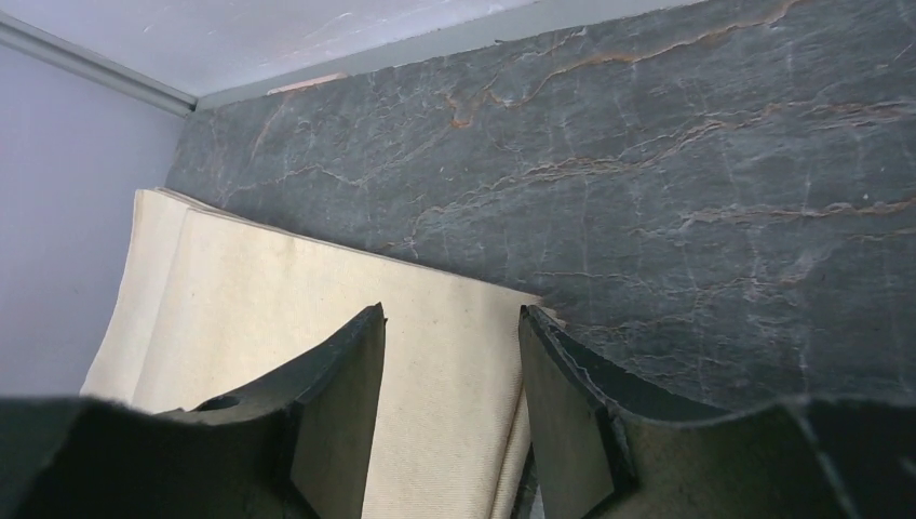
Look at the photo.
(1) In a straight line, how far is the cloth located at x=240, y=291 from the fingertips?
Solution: About 20.2 cm.
